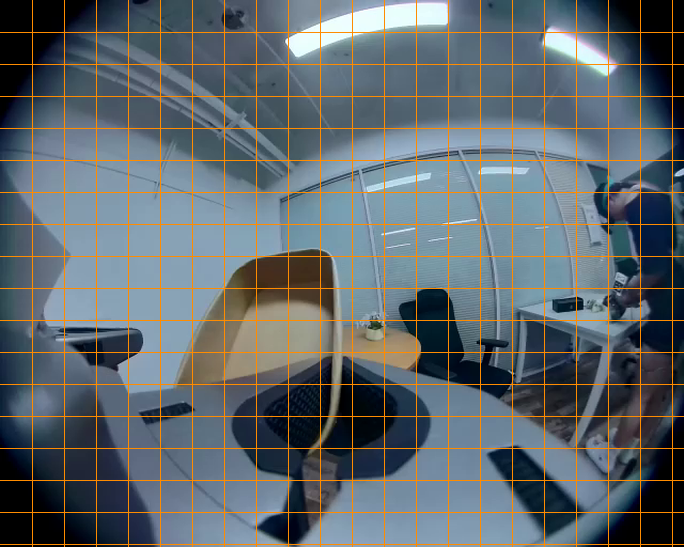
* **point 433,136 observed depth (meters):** 1.26
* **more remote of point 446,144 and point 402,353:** point 446,144
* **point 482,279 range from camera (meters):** 1.18
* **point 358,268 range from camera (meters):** 1.55
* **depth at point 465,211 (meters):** 1.22
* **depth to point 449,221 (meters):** 1.27
